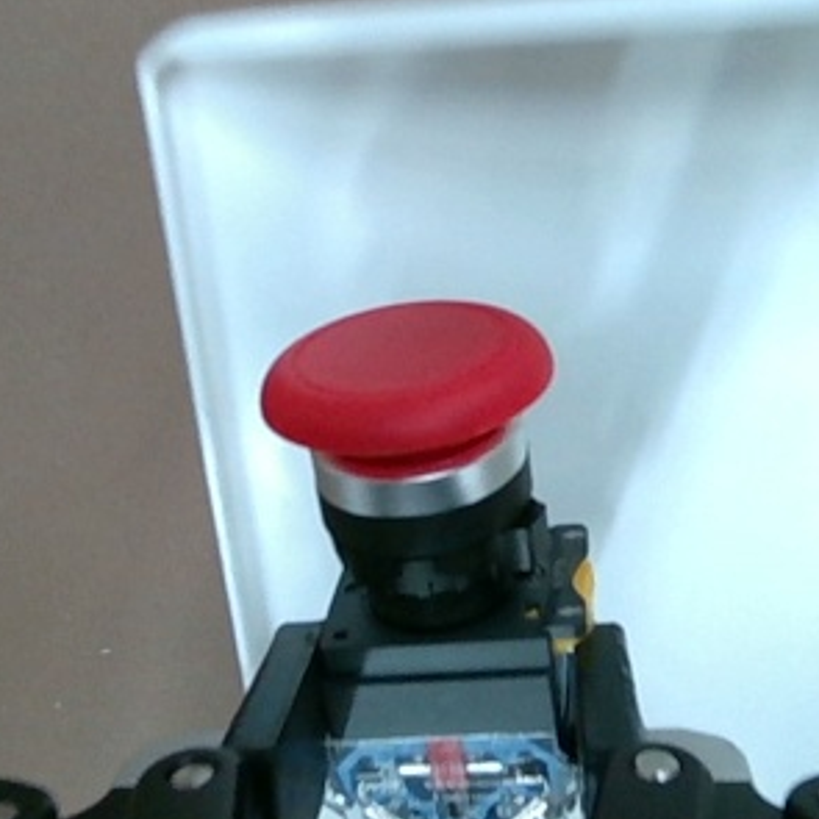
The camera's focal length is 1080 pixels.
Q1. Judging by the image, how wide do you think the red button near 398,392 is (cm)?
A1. about 3.7 cm

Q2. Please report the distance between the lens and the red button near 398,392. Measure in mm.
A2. about 133 mm

